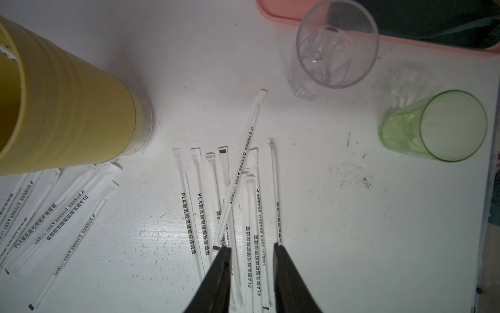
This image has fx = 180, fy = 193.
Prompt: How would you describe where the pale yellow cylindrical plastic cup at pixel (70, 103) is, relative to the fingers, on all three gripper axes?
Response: Estimate: 14.3cm to the left, 6.0cm up and 7.6cm forward.

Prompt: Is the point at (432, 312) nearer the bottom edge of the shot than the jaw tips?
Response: Yes.

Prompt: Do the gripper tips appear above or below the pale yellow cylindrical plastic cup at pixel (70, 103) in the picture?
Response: The gripper tips appear below the pale yellow cylindrical plastic cup at pixel (70, 103) in the picture.

